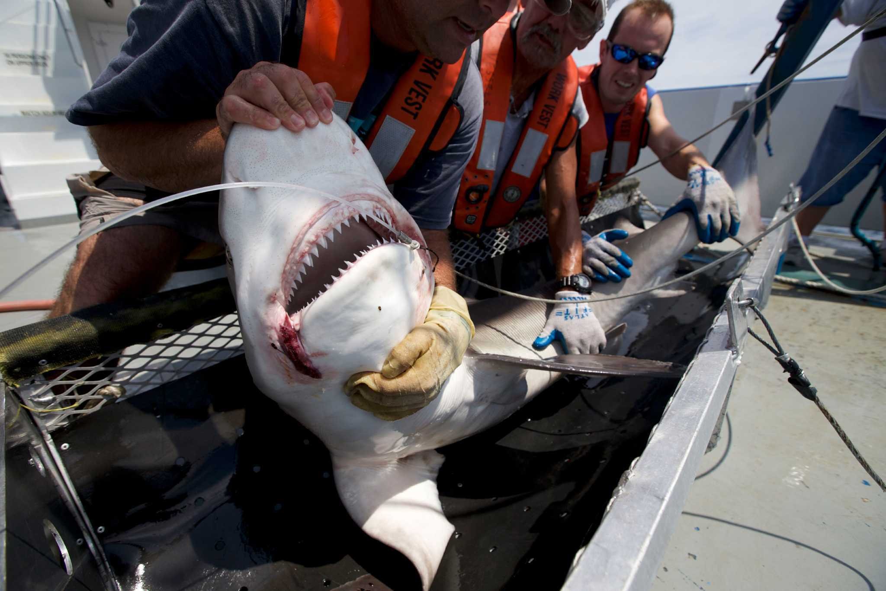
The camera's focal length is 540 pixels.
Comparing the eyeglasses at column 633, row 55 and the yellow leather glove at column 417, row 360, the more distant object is the eyeglasses.
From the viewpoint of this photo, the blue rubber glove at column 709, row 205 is 1199 millimetres away.
